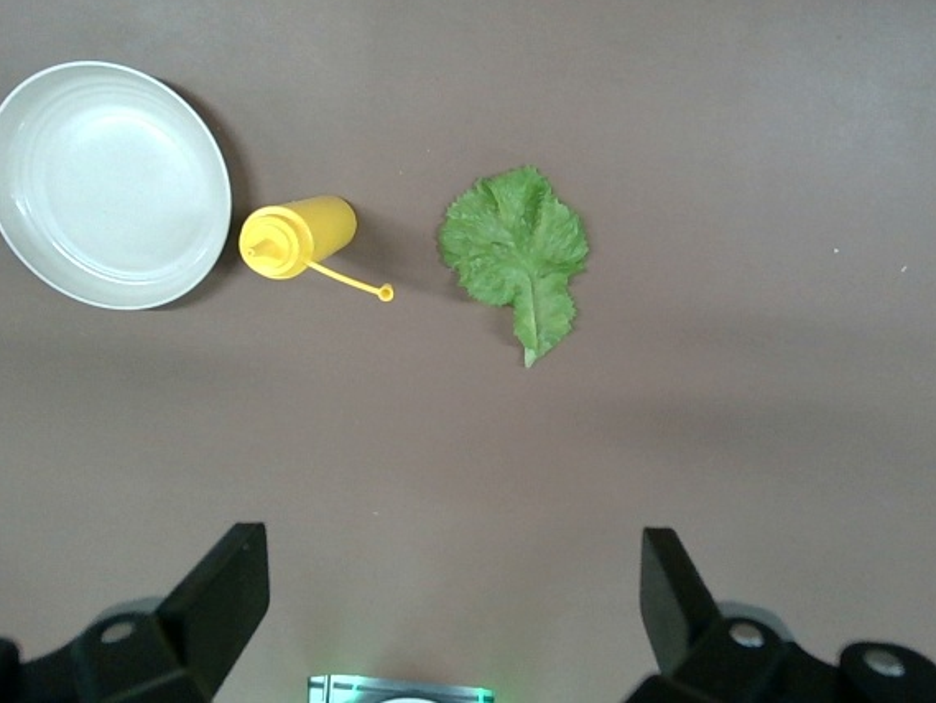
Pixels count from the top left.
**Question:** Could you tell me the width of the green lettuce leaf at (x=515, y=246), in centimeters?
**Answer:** 10.9

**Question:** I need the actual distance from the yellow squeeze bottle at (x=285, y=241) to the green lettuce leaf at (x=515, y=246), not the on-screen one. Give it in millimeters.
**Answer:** 198

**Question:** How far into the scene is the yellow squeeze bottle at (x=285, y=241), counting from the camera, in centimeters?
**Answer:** 39.9

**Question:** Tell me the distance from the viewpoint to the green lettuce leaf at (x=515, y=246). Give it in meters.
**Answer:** 0.531

